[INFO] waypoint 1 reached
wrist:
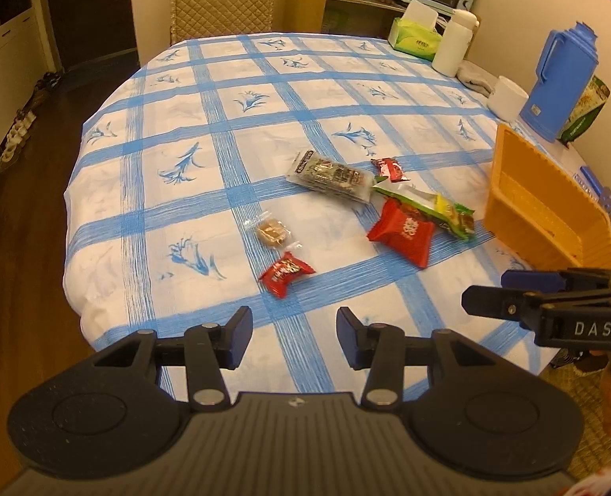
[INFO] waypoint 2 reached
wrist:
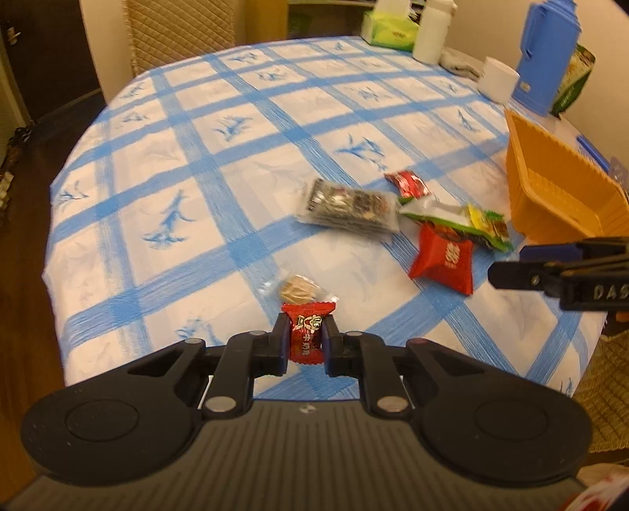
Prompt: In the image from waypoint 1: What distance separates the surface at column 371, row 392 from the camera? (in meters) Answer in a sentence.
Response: From where the picture was taken, the surface at column 371, row 392 is about 0.063 metres away.

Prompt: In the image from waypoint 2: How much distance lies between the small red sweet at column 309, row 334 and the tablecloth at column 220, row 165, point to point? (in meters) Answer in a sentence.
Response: distance from the small red sweet at column 309, row 334 to the tablecloth at column 220, row 165 is roughly 0.217 metres

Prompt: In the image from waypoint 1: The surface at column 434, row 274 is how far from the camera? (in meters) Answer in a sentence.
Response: The surface at column 434, row 274 has a depth from the camera of 0.265 metres.

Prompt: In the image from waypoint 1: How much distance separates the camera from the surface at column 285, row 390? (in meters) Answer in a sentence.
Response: The camera sees the surface at column 285, row 390 at a depth of 0.196 metres.

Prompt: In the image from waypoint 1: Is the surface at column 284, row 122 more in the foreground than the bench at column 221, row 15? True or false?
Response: true

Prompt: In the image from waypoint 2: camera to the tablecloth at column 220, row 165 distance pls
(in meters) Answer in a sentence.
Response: The depth of the tablecloth at column 220, row 165 is 0.287 metres.

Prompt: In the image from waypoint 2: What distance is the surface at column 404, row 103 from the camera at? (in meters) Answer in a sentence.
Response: Seen from the camera, the surface at column 404, row 103 lies at a depth of 0.398 metres.

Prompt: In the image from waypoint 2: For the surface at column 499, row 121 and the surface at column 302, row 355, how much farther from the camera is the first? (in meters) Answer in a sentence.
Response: The extra depth of the surface at column 499, row 121 over the surface at column 302, row 355 is 0.287 metres.

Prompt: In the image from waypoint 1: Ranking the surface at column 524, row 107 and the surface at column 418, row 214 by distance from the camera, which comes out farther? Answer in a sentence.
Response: Between the surface at column 524, row 107 and the surface at column 418, row 214, the greater distance from the camera belongs to the surface at column 524, row 107.

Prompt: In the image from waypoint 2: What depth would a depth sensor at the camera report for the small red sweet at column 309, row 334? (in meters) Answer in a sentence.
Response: The camera is separated from the small red sweet at column 309, row 334 by 0.137 metres.

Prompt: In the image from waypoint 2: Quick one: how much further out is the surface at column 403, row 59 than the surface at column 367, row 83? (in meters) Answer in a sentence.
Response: Compared with the surface at column 367, row 83, the surface at column 403, row 59 is farther from the lens by 0.114 metres.

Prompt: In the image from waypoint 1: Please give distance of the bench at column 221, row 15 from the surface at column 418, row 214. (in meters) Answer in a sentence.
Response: Taking depth into account, the bench at column 221, row 15 and the surface at column 418, row 214 are 1.174 metres apart.

